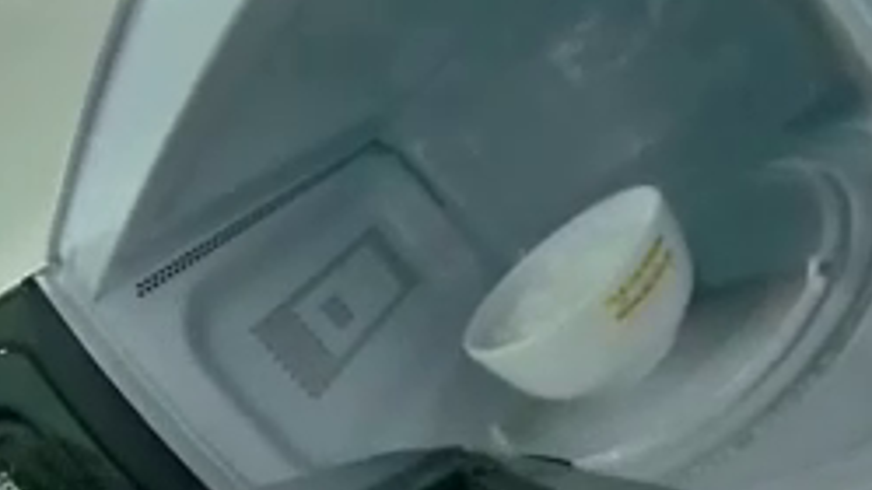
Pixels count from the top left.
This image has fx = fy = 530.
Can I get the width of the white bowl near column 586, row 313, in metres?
0.079 metres.

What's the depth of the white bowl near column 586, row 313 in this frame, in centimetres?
16.7 centimetres.

